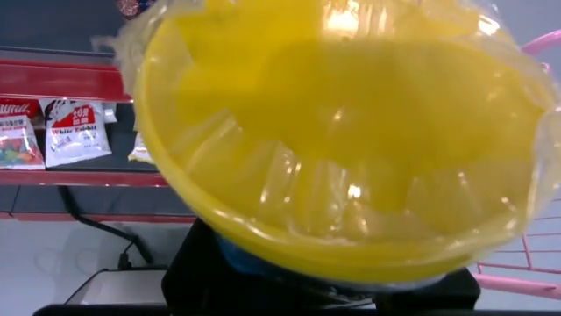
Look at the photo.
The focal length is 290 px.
Compute the depth of the spot at pixel (24, 31) in camera coordinates. Roughly is fine. Reply in plain English.
Answer: Its depth is about 26 centimetres.
Estimate the distance between the camera and the spot at pixel (38, 195). Roughly is fine. Reply in plain English.
Answer: Roughly 100 centimetres from the viewpoint.
quick q: the spot at pixel (53, 239) under 230 centimetres from the cam? True or false?
Answer: true
What distance separates the spot at pixel (23, 230) from the camera? Roughly is fine. Reply in plain English.
Answer: Looks like 100 centimetres.
In the actual world, the spot at pixel (153, 197) is how far from the spot at pixel (38, 195)? Roughly is fine. Reply in plain English.
Answer: Around 39 centimetres.
Camera-to-spot at pixel (179, 212) range? Roughly is fine. Reply in plain English.
Answer: That's 103 centimetres.
